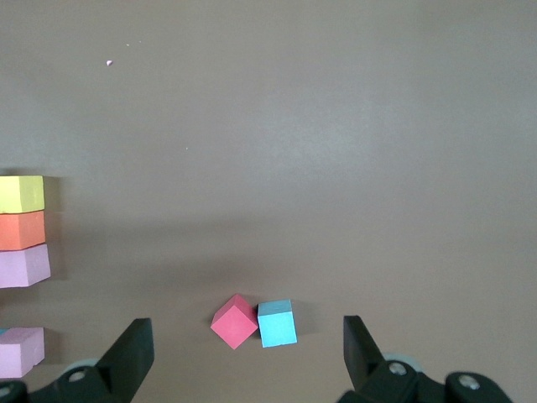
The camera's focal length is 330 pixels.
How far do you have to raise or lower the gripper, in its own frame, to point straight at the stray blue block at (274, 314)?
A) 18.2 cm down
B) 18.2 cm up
A)
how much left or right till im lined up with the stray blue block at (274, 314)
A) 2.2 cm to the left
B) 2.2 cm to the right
B)
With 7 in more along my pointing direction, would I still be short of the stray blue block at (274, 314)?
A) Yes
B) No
A)
